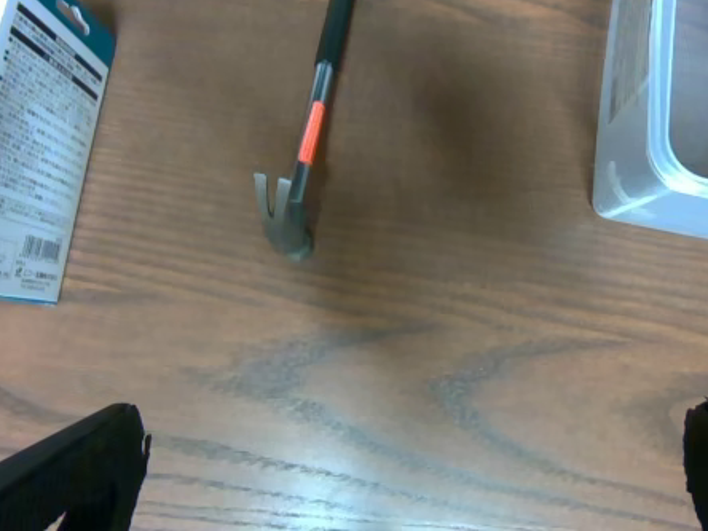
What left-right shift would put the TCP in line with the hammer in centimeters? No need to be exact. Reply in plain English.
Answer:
It comes to 7 cm to the left.
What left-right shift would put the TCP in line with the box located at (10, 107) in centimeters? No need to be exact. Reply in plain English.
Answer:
It comes to 18 cm to the left.
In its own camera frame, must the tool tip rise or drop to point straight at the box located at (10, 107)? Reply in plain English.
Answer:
Looks like up.
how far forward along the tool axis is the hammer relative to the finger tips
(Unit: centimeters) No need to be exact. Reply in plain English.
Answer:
Close to 16 cm.
